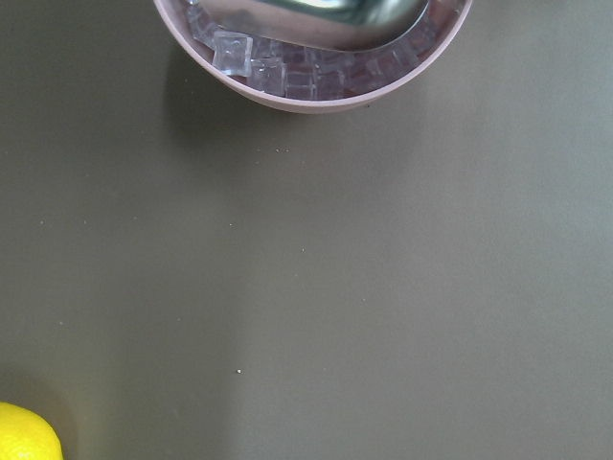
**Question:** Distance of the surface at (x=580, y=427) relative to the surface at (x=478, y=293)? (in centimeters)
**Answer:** about 13.4 centimeters

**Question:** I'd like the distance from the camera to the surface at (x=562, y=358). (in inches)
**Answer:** about 13.8 inches

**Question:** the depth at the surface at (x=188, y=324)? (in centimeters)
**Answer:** about 34.1 centimeters

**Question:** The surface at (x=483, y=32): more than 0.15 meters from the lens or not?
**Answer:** yes

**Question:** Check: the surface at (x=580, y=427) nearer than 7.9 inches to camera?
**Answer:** no

